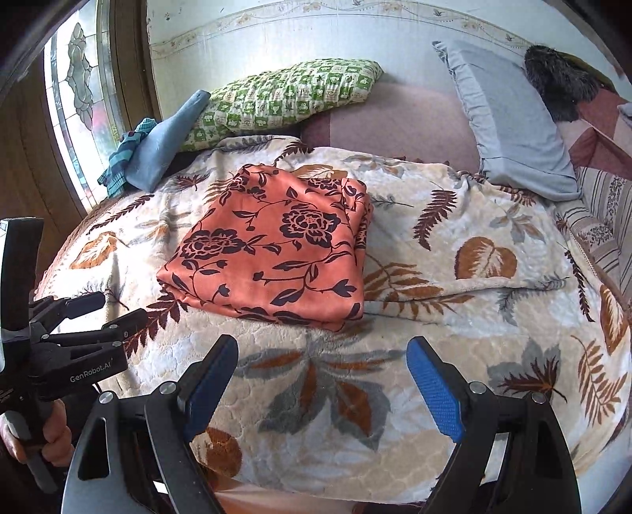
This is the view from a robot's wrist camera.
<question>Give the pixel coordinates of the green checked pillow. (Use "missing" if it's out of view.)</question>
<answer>(x=284, y=99)</answer>
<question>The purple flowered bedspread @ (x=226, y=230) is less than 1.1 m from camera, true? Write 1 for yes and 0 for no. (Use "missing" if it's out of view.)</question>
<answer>missing</answer>
